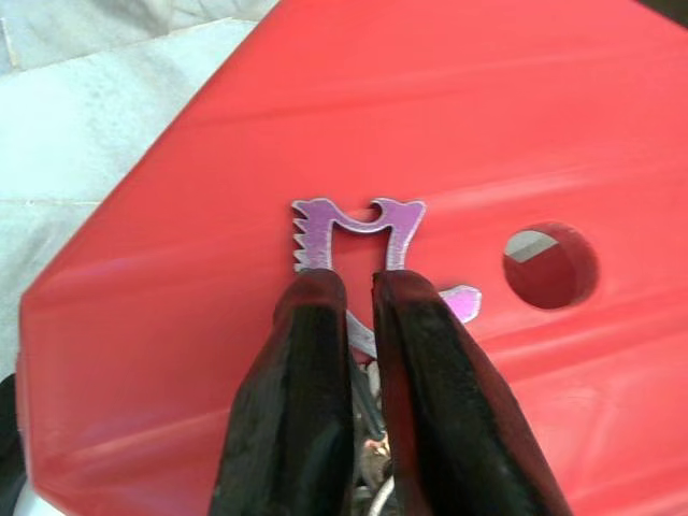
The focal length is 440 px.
For point (486, 101) versus point (665, 466), closer to the camera is point (665, 466).
In this image, the depth of point (95, 316) is roughly one hundred twenty millimetres.
Between point (548, 300) and point (33, 240), the more distant from the lens is point (33, 240).
Point (89, 443) sits one hundred thirteen millimetres from the camera.
The straight-line distance between point (548, 300) and point (95, 316) is one hundred thirty-nine millimetres.
